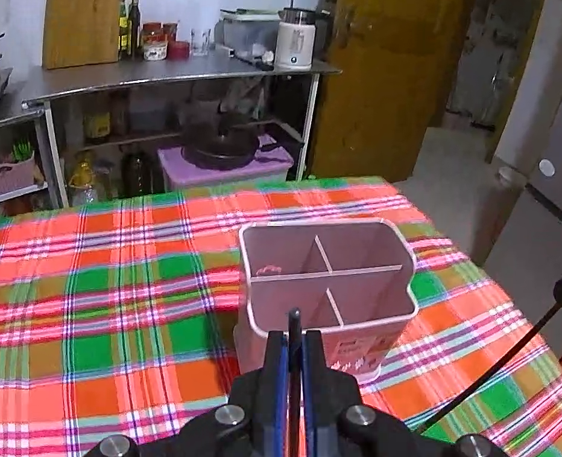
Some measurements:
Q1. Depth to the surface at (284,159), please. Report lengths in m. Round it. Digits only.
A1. 1.58

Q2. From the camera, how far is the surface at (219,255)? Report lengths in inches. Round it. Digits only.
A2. 19

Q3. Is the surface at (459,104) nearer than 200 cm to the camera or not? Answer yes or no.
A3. no

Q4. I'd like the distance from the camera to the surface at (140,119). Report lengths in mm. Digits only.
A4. 1461

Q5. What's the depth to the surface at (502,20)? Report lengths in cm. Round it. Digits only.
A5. 292

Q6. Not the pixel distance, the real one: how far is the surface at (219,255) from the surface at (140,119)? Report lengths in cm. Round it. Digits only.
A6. 122

